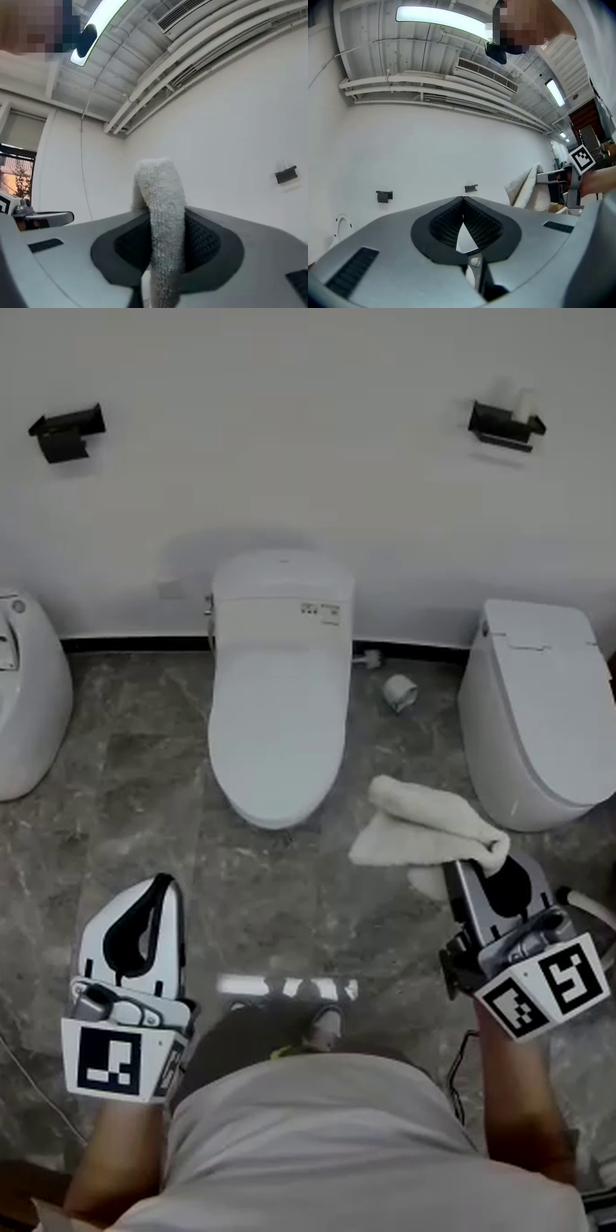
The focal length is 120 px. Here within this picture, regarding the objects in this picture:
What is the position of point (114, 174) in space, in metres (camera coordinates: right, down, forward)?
(-0.845, 0.444, 2.486)

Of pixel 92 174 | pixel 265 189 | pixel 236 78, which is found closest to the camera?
pixel 265 189

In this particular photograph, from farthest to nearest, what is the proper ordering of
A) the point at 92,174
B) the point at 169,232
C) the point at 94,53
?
the point at 92,174
the point at 94,53
the point at 169,232

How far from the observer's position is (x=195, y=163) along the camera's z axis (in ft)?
4.749

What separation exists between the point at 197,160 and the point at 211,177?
30.1 centimetres

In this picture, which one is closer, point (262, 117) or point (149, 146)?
point (262, 117)

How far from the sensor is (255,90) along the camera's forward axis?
0.957 meters

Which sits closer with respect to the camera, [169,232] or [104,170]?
[169,232]

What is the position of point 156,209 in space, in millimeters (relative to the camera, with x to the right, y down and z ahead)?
(1, 40, 81)

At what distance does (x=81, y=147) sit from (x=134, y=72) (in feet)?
5.842

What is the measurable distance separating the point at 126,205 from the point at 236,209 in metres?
2.024

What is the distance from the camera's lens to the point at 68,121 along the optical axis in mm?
2206

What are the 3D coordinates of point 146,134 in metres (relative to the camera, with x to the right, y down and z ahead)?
(-0.155, -0.389, 2.390)

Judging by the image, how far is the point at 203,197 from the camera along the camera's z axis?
1276mm

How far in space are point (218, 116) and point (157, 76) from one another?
1.073m

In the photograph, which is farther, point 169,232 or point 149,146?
point 149,146

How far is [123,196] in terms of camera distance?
2.389m

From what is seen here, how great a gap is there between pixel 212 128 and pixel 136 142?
1.718m

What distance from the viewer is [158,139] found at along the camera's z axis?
208.6 centimetres

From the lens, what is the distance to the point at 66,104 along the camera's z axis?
203.1 centimetres

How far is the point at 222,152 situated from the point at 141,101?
62.30 inches

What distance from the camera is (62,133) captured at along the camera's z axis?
2.037 m

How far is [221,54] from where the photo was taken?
4.109 feet
